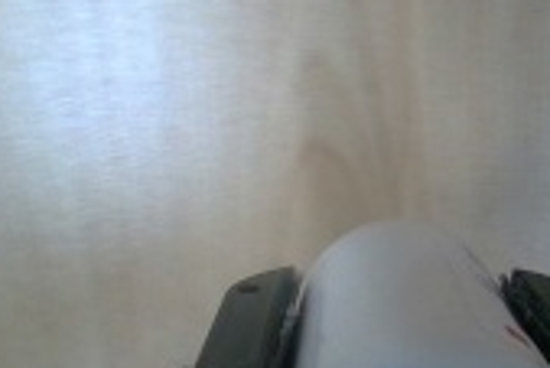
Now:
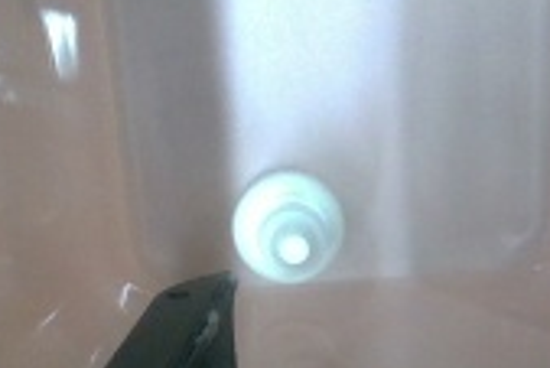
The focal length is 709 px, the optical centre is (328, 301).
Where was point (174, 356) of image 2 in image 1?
on the gripper
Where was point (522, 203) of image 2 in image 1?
out of view
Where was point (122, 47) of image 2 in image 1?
out of view
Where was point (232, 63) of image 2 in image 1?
out of view
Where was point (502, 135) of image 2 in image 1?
out of view
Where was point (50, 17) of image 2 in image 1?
out of view
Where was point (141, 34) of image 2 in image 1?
out of view
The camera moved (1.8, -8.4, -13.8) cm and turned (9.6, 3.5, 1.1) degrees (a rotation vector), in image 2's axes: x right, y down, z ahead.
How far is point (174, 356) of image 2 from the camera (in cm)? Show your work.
In image 1: it moves with the camera, so can't triangulate
Depth ≈ 8.1 cm
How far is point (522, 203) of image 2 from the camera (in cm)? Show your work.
In image 1: out of view, so can't triangulate
Depth ≈ 24.1 cm
